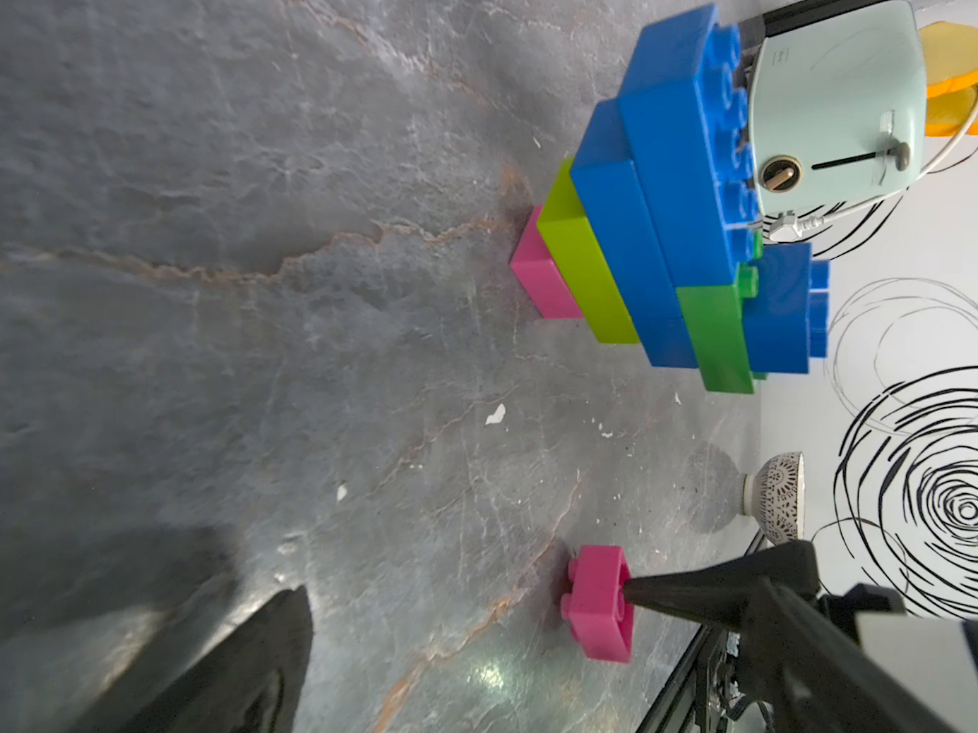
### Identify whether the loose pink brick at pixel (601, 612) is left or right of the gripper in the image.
right

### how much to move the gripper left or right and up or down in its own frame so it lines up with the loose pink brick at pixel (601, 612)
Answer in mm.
right 30 / down 94

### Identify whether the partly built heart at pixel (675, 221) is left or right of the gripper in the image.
right

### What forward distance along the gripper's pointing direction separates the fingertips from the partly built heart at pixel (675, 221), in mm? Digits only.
72

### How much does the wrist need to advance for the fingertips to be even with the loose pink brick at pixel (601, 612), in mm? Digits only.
65

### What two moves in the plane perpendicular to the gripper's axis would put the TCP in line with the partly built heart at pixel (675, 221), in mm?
right 42 / up 56

